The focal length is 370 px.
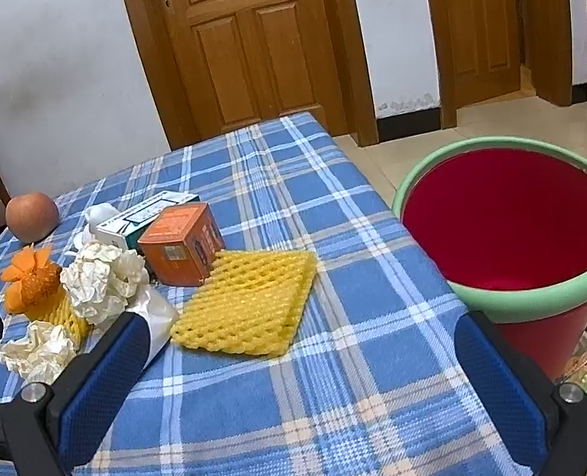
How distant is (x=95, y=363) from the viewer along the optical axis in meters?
0.082

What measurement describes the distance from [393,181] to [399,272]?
127.8 cm

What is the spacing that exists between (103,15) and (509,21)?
7.637 ft

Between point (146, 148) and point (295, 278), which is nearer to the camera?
point (295, 278)

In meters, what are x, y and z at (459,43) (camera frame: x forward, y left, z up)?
(1.732, -0.942, 1.089)

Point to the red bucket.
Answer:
(511, 225)

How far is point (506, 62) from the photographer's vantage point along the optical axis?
1910 mm

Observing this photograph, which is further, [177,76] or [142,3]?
[177,76]

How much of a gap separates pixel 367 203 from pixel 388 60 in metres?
1.486

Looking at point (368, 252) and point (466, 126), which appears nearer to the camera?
point (368, 252)

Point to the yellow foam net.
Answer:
(248, 303)

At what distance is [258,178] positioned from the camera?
39.3cm

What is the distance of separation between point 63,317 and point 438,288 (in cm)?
26.6

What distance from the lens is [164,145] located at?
1641 mm

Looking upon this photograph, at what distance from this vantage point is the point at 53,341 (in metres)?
0.189

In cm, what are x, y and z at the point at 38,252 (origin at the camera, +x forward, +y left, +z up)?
(26.5, 21.9, -1.6)

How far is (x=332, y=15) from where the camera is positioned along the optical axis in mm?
1477

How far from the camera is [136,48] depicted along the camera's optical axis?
53.59 inches

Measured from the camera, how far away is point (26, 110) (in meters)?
1.409
